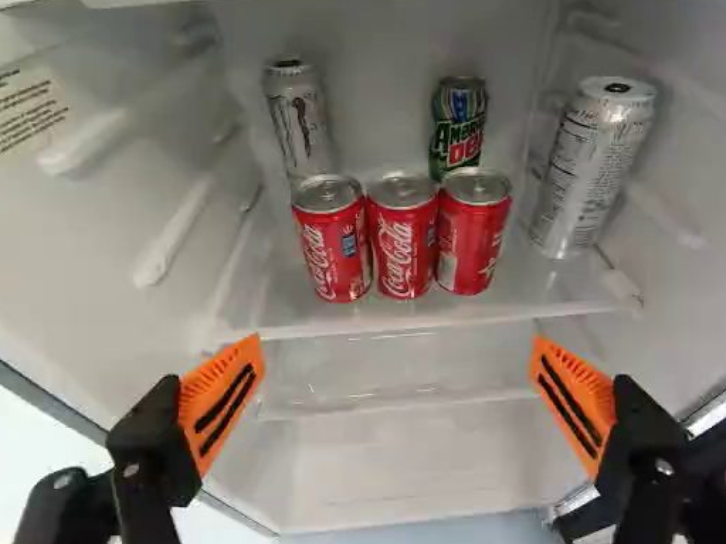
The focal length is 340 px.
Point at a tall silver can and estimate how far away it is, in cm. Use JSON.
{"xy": [592, 166], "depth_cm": 27.3}
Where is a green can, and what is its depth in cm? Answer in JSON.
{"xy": [460, 131], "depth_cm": 39.2}
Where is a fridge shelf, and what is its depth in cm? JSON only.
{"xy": [426, 320], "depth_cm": 29.8}
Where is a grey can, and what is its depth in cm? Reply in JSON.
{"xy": [298, 121], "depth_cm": 34.4}
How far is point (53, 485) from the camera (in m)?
0.097
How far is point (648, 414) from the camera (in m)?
0.116
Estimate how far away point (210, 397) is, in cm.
13.3
